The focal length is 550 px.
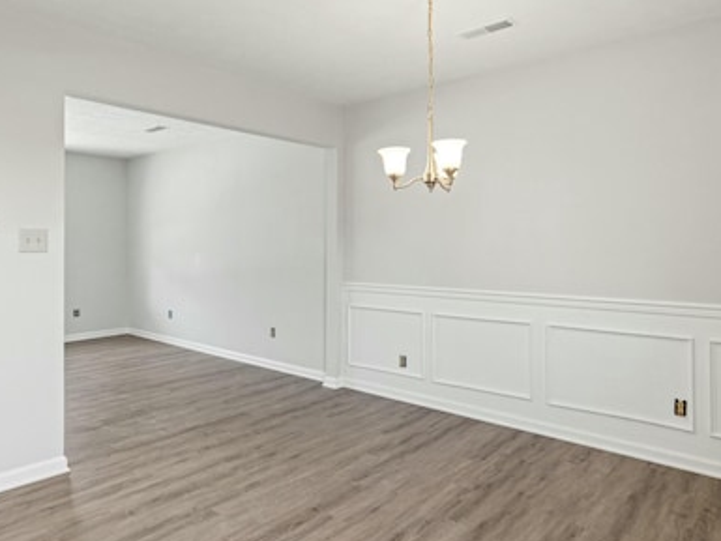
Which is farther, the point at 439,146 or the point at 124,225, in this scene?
the point at 124,225

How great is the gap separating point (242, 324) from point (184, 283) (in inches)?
54.6

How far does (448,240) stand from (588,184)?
119 centimetres

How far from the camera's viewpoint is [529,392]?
3.92m

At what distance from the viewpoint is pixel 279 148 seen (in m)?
5.97

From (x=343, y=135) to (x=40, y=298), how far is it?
2835 millimetres

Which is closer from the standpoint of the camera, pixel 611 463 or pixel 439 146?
pixel 439 146

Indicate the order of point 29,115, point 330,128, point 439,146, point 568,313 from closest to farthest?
1. point 439,146
2. point 29,115
3. point 568,313
4. point 330,128

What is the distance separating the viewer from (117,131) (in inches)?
251

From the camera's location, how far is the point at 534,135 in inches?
150

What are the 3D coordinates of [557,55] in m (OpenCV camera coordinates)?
(1.35, -1.48, 3.64)

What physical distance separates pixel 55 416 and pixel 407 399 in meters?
2.56

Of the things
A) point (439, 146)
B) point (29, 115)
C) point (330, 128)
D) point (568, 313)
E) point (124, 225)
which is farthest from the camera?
point (124, 225)

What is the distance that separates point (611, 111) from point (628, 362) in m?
1.62

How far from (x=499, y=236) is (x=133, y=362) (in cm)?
453

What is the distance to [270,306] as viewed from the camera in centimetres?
613

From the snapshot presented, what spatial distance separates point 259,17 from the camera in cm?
314

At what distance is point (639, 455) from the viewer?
3.39 metres

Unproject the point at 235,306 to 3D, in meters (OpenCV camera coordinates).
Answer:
(-1.46, 0.40, 6.61)

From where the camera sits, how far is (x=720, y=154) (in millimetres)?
3018

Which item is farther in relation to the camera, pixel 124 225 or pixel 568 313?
pixel 124 225

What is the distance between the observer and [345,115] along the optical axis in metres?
5.05

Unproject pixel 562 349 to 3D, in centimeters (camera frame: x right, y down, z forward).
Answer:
(140, 54, 374)
